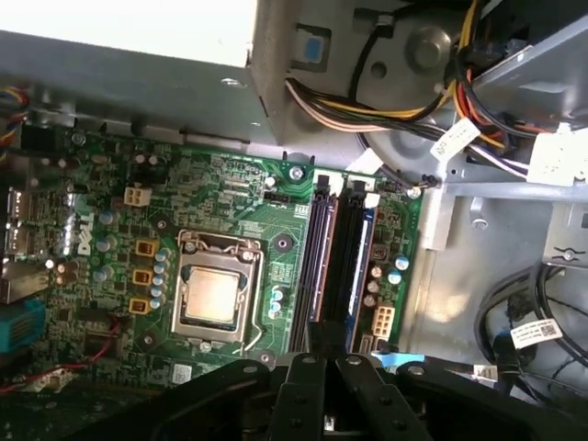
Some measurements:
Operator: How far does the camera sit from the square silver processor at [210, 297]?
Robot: roughly 8.7in
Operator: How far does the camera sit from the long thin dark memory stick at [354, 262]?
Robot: roughly 8.2in
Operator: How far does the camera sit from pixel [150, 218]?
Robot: roughly 8.7in
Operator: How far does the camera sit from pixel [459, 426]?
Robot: roughly 3.7in
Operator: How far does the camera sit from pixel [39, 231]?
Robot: roughly 8.8in
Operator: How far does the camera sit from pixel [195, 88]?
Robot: roughly 4.0in
